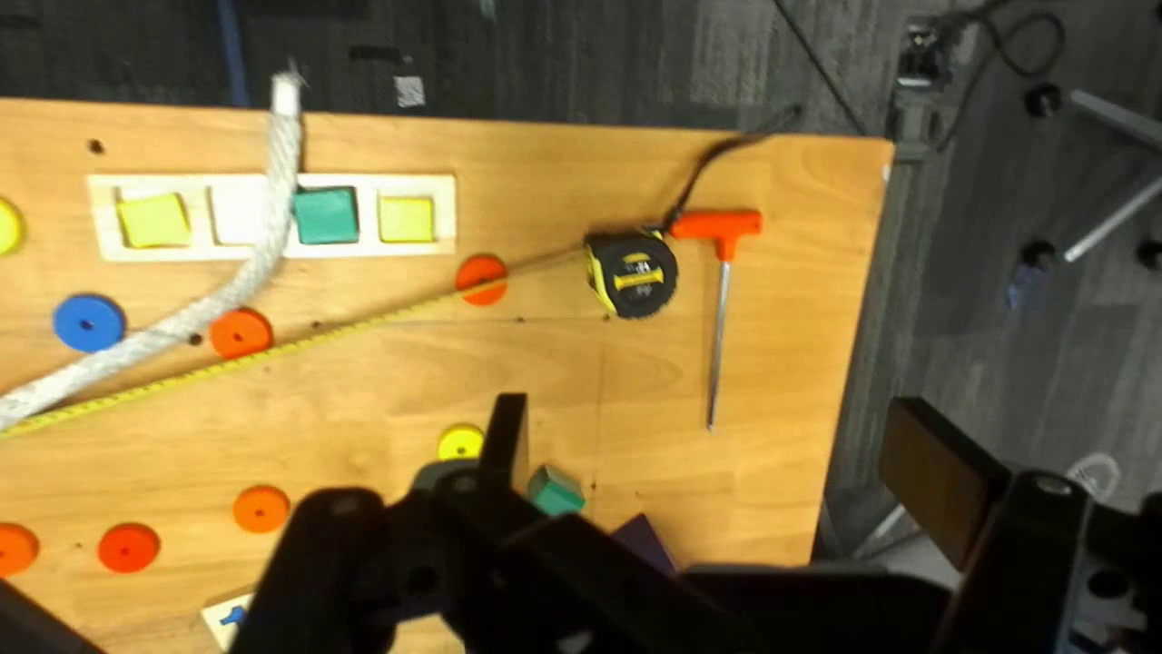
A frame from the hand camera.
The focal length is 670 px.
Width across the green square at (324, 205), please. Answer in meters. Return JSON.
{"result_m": 0.037}
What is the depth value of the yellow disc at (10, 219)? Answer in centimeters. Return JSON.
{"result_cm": 40.3}
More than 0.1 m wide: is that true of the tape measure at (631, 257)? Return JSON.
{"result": false}
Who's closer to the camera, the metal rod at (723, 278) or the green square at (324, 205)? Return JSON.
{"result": "green square"}
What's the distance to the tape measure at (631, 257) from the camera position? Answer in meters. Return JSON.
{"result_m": 0.471}
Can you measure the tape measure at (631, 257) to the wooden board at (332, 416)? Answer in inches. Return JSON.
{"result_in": 9.8}
